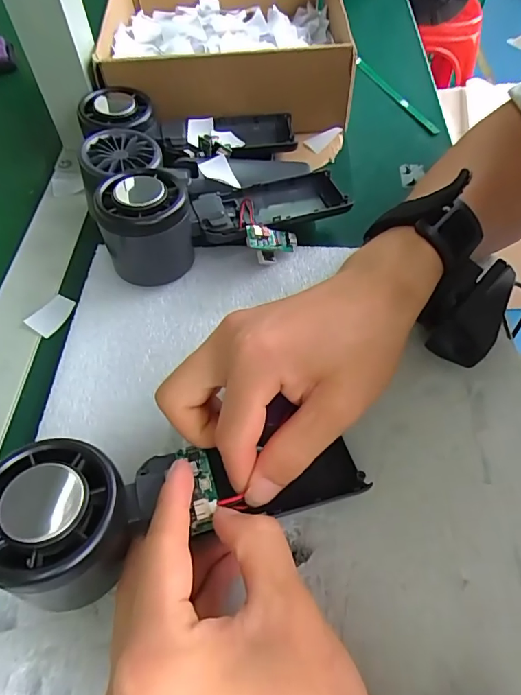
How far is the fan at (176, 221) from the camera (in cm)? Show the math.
Endpoints: (102, 239), (330, 176)
Real size ≈ 15.6 cm
Apparent size = sqrt((330 - 102)^2 + (239 - 176)^2) = 237 px
Focal length ≈ 470 px
Depth = focal length * real size / apparent size = 470 * 15.6 / 237 = 30.9 cm
